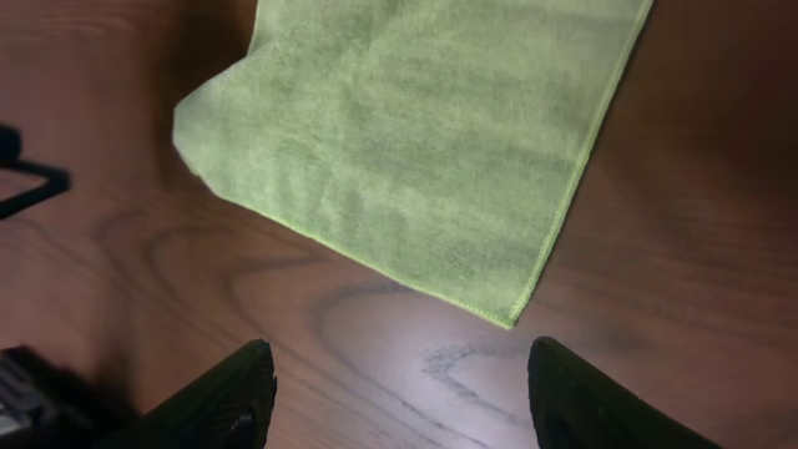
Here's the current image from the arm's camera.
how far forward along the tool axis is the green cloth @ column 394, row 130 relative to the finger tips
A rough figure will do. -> Something like 19 centimetres.
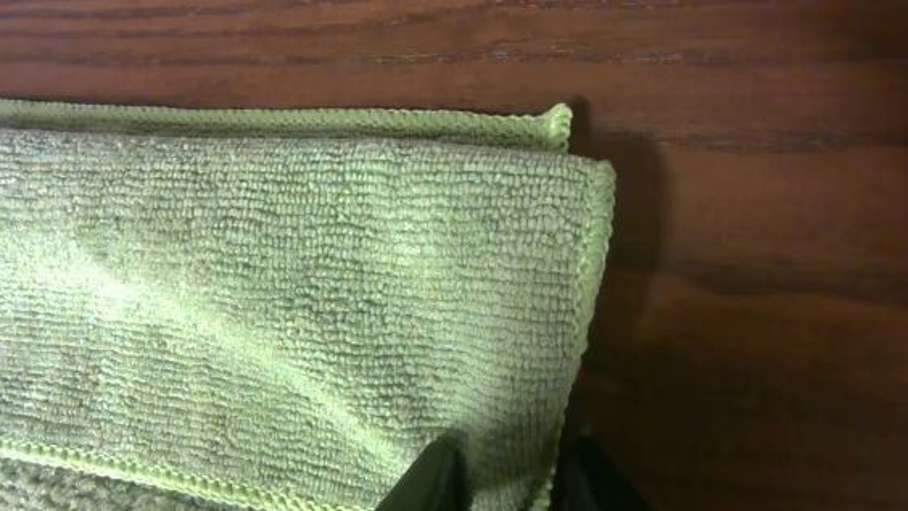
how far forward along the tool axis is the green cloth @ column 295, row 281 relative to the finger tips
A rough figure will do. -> Something like 2 centimetres.
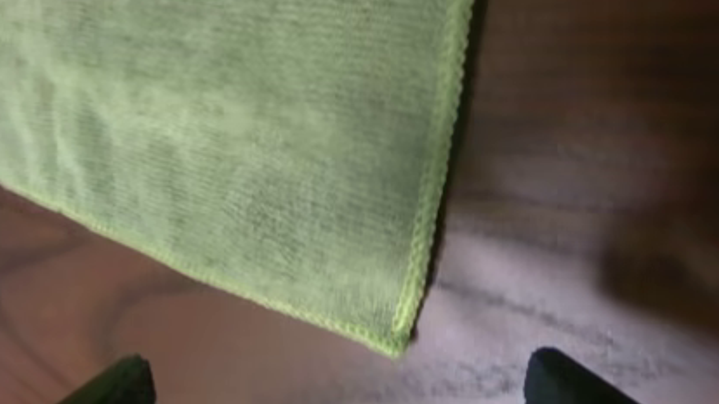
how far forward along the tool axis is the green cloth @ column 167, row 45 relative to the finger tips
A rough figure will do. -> Something like 9 centimetres.
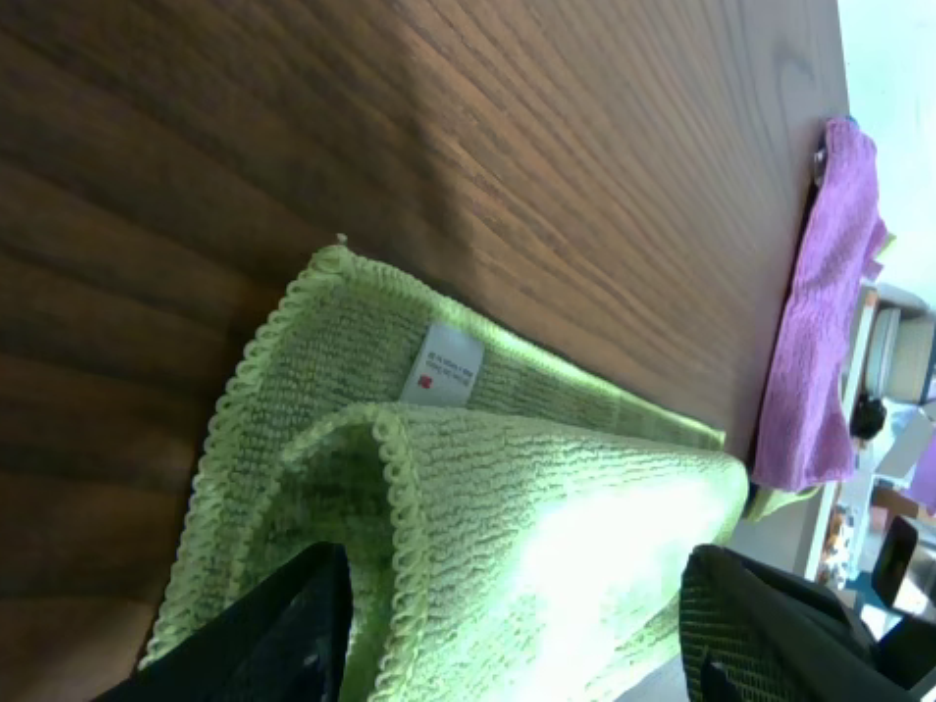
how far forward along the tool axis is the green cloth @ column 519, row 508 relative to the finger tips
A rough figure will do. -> Something like 2 centimetres.
